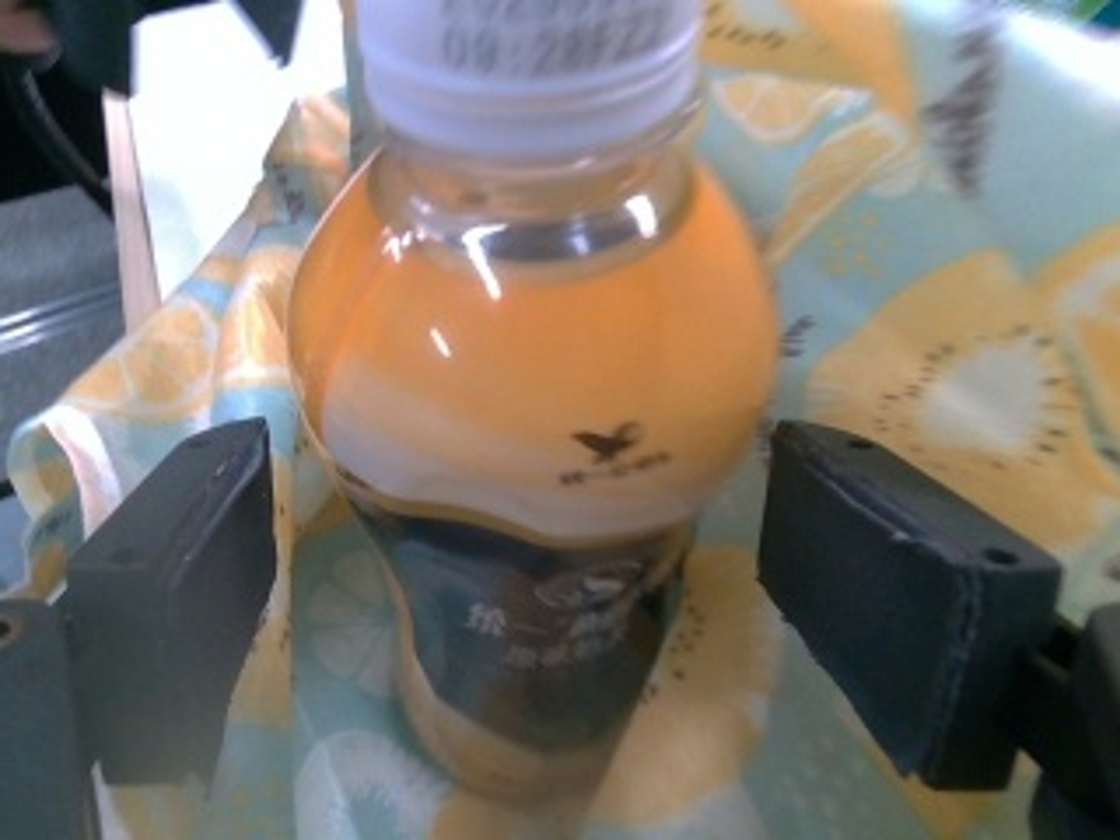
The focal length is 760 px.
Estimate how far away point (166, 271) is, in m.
0.31
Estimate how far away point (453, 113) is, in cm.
6.3
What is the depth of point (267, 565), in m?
0.10
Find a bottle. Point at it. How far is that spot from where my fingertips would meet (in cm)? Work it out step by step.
Where the fingertips would meet: pixel (510, 463), depth ≈ 11.2 cm
Bottle: pixel (530, 323), depth ≈ 7.0 cm
Ahead = object depth − fingertip depth = 7.0 − 11.2 = -4.2 cm
Right of the fingertips ≈ -0.1 cm
Down from the fingertips ≈ -1.5 cm
Distance = √(ahead² + right² + down²) = √((-4.2)² + (-0.1)² + (-1.5)²) = 4.5 cm
